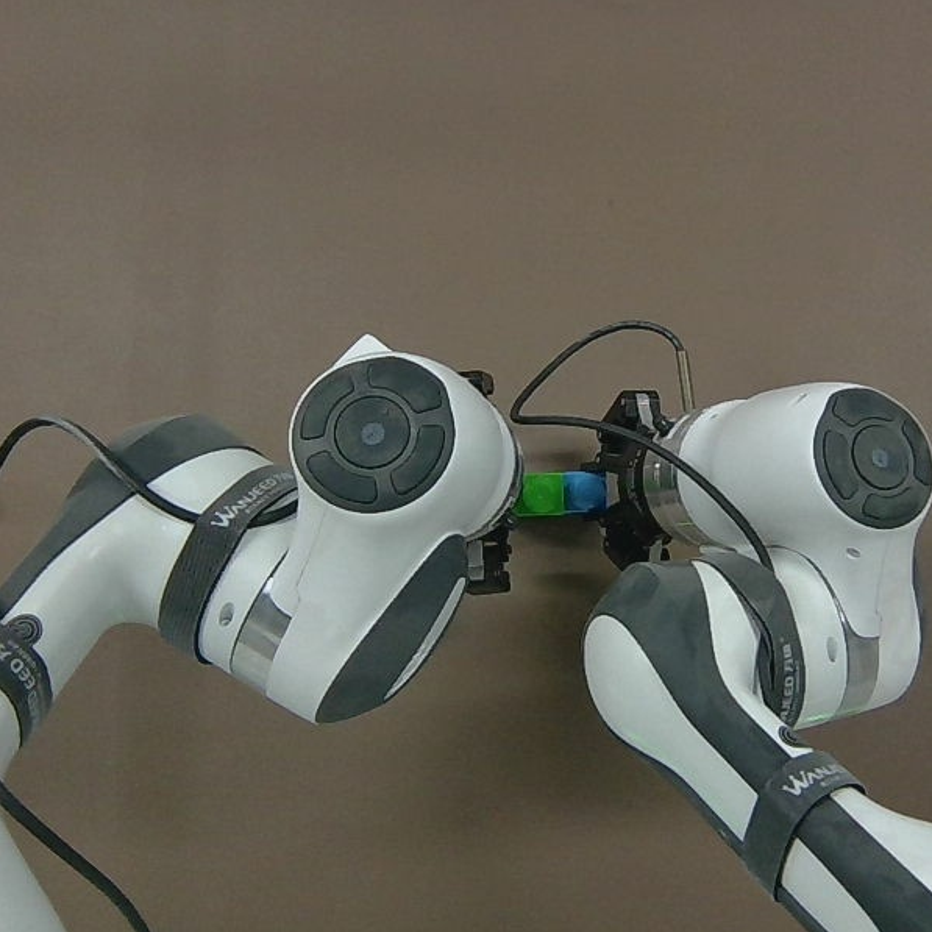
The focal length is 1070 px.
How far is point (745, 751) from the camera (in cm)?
45.5
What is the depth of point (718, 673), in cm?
48.7
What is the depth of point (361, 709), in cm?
49.9
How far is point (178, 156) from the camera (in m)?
0.883
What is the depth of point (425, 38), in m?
0.892
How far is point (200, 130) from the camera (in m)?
0.885
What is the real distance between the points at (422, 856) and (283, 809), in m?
0.113
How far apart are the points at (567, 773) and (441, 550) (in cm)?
39.4
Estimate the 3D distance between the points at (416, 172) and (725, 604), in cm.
52.1
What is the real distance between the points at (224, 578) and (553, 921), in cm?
47.4
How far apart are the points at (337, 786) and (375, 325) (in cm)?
36.4
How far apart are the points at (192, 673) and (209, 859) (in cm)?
14.0
